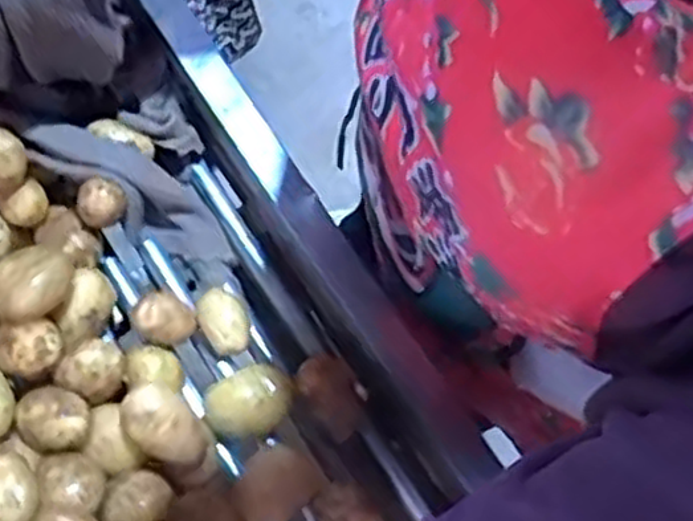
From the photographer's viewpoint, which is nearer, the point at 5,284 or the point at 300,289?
the point at 5,284

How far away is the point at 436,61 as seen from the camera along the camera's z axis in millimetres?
315

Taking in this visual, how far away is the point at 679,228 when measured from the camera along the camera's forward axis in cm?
23.8

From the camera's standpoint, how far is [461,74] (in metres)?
0.306

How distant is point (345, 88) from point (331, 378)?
3.656ft

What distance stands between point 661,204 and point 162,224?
1.287 ft

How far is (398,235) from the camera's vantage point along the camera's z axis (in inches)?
21.31

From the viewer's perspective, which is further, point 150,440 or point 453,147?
point 150,440

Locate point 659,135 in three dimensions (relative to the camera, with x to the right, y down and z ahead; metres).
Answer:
(0.080, -0.032, 0.241)

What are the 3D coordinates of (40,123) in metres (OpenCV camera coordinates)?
(-0.190, -0.085, 0.538)

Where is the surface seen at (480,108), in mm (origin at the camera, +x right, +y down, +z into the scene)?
(43, -50, 299)

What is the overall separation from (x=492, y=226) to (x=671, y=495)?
4.56 inches

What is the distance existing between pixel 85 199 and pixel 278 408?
0.565 ft

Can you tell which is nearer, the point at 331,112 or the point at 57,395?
the point at 57,395

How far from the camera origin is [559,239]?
11.00 inches

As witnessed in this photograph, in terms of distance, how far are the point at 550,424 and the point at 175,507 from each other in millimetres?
290

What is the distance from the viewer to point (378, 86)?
40.2cm

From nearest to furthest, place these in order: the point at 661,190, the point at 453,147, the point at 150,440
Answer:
1. the point at 661,190
2. the point at 453,147
3. the point at 150,440

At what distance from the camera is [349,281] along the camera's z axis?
55.4cm

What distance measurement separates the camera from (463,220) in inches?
12.91

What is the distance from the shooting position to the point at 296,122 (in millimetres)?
1583

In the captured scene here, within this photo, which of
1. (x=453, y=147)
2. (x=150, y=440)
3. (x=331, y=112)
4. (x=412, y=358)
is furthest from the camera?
(x=331, y=112)

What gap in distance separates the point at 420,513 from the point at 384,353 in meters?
0.098
